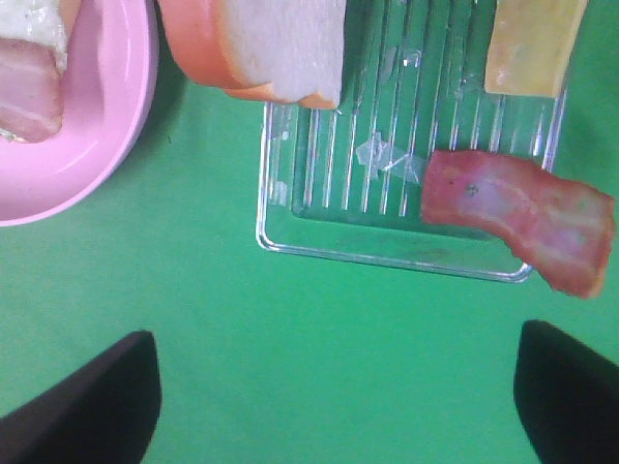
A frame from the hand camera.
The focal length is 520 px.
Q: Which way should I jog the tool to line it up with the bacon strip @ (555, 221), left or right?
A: right
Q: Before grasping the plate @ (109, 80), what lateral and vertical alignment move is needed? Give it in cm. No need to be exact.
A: left: 12 centimeters / up: 5 centimeters
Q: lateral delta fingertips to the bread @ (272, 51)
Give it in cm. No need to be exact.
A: left: 2 centimeters
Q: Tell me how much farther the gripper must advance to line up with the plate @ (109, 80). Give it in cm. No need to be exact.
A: around 21 centimeters
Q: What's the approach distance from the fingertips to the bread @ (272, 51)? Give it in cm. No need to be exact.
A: around 10 centimeters
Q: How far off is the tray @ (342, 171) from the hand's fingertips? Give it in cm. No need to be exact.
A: around 19 centimeters
